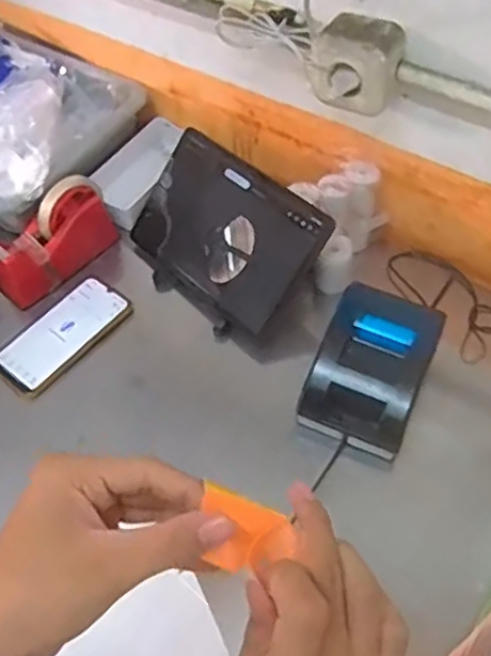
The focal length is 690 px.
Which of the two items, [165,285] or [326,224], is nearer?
[326,224]

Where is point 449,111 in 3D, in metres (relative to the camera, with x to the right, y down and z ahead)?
(0.205, -0.217, 0.690)

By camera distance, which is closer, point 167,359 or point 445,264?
point 445,264

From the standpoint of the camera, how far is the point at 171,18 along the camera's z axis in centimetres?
83.0

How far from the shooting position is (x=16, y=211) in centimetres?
84.5

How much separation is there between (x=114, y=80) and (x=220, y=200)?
0.840 feet

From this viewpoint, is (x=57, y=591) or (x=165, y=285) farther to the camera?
(x=165, y=285)

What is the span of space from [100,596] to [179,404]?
631 millimetres

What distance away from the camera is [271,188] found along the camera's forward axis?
2.584 ft

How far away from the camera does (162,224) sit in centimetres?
89.5

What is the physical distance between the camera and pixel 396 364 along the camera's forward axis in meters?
0.700

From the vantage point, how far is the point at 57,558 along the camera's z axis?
12.41 inches

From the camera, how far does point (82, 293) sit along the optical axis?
0.854 metres

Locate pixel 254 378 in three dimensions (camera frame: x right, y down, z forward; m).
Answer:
(0.012, 0.069, 0.949)

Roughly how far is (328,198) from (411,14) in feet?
0.693

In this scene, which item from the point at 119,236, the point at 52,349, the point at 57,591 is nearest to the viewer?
the point at 57,591

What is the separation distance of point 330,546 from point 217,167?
23.04 inches

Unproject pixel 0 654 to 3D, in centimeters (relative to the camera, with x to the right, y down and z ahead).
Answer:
(-11.0, 14.6, 30.8)

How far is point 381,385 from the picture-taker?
0.690 metres

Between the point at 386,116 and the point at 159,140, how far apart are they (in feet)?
1.268

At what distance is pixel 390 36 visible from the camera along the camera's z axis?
66.0 cm

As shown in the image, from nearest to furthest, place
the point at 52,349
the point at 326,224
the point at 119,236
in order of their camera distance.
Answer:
the point at 326,224
the point at 52,349
the point at 119,236

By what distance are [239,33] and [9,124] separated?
317 millimetres
